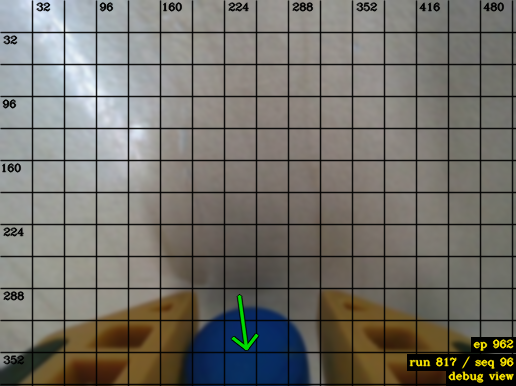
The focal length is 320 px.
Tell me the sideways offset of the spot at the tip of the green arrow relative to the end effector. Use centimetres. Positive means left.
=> 0.3
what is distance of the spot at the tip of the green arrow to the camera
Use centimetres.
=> 7.5
